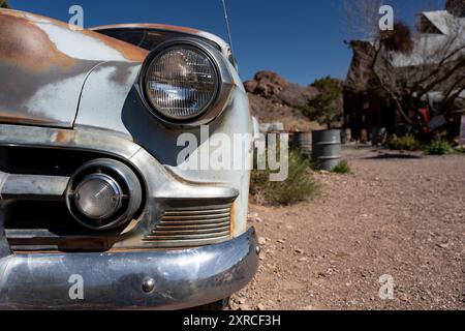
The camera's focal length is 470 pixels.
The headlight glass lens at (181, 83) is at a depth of 108 cm.
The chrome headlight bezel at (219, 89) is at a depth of 106 cm.
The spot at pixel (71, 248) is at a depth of 104 cm.
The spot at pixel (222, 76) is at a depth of 106 cm.
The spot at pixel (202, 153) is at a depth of 110 cm.
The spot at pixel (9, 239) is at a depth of 103 cm.
